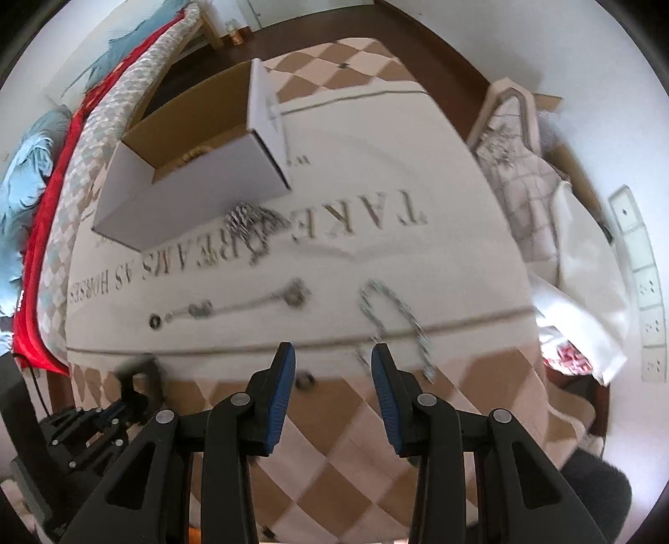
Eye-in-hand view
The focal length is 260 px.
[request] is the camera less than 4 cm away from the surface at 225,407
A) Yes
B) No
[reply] B)
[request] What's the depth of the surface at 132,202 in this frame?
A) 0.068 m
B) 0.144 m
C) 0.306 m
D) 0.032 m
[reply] B)
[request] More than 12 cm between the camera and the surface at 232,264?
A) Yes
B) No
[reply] A)
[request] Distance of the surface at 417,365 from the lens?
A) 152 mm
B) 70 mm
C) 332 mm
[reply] A)
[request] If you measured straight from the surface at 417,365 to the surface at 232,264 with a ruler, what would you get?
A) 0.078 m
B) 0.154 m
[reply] B)
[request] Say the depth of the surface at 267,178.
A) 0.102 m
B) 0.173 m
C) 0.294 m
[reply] B)
